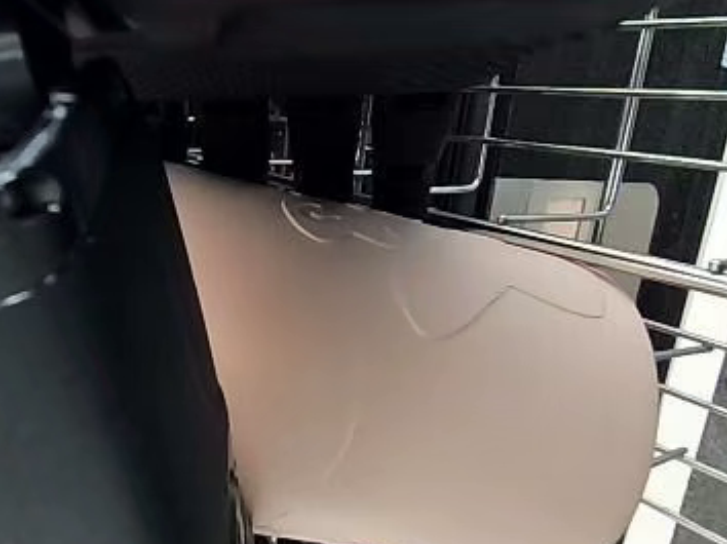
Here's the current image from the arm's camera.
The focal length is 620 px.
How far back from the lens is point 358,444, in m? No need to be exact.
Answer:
0.11
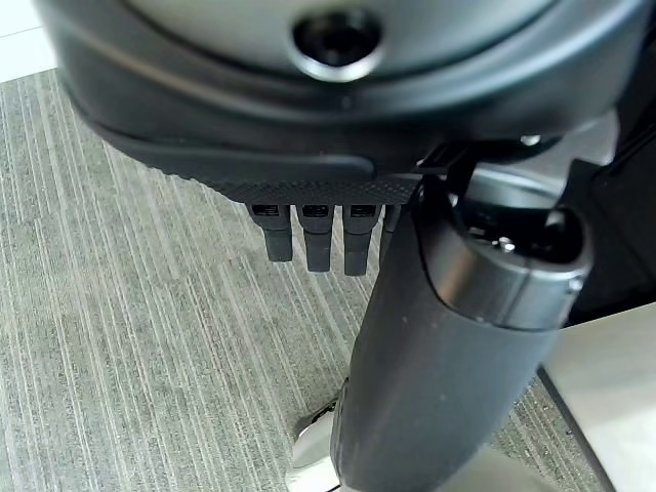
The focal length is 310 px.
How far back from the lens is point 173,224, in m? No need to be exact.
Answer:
0.62
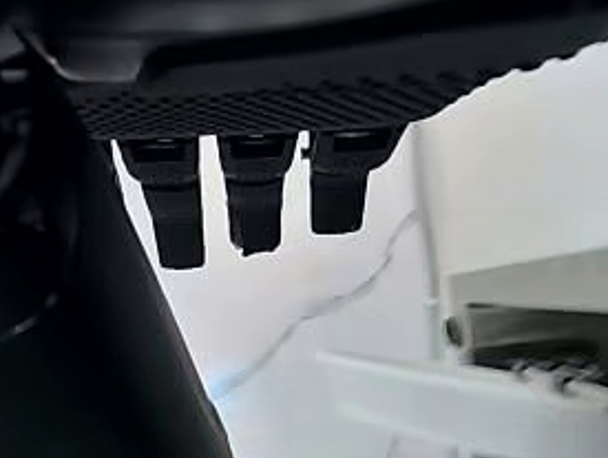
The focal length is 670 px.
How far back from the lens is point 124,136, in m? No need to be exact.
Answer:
0.08
